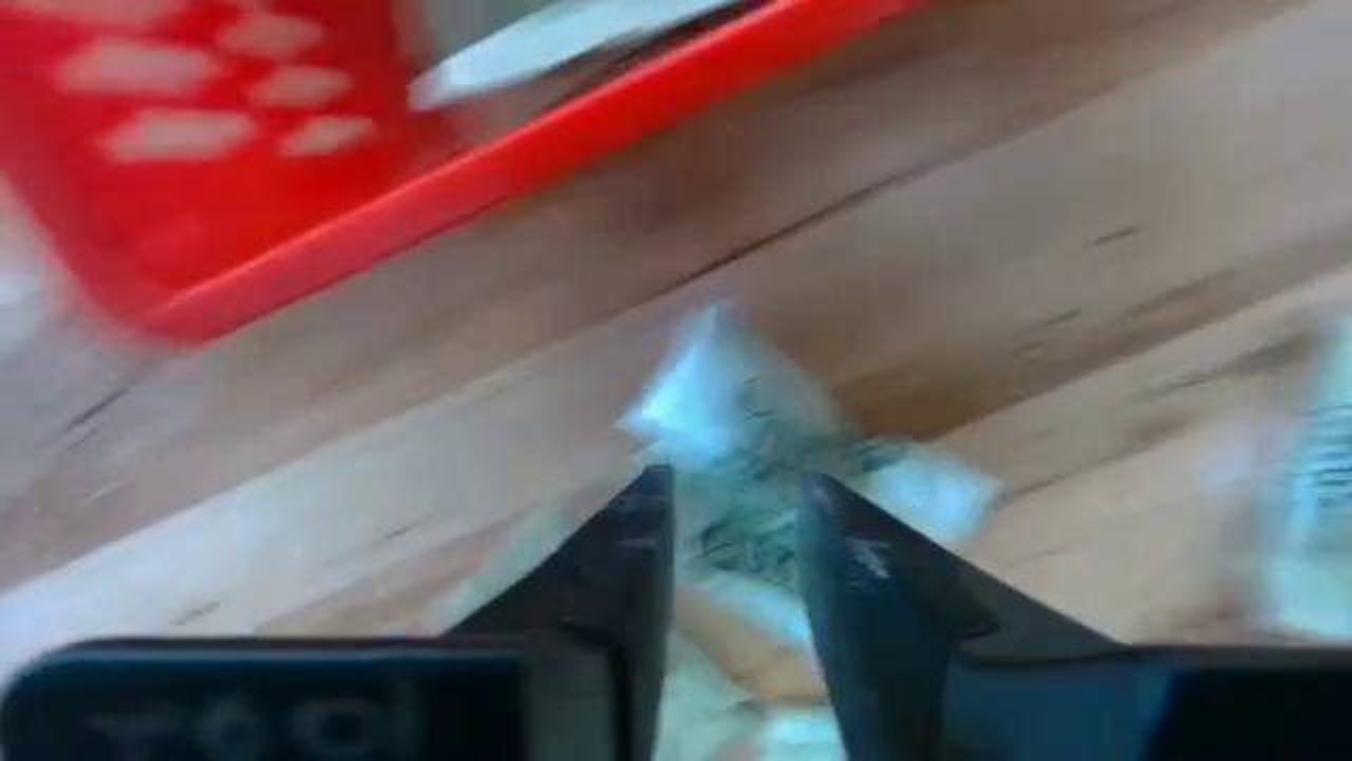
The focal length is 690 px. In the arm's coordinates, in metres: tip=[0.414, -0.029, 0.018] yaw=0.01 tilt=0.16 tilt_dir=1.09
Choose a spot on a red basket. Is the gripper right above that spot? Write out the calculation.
Red basket: at (218, 146)
Where the gripper would land: (734, 483)
Error right in the picture ≈ -0.062 m
Error up in the picture ≈ 0.052 m
Picture right, in the arm's axes = (cos(yaw), sin(yaw)) = (cos(0.01), sin(0.01)) = (1.000, 0.010)
Picture up, in the arm's axes = (-sin(yaw), cos(yaw)) = (-0.010, 1.000)
Move = error right × picture right + error up × picture up = -0.062 × (1.000, 0.010) + 0.052 × (-0.010, 1.000) = (-0.063, 0.051) m
New position = tip + move = (0.414, -0.029) + (-0.063, 0.051) = (0.351, 0.022) m
Distance to move = √((-0.063)² + 0.051²) = 0.081 m
Lined up (within 0.02 m)? 0.081 ≥ 0.02, so no
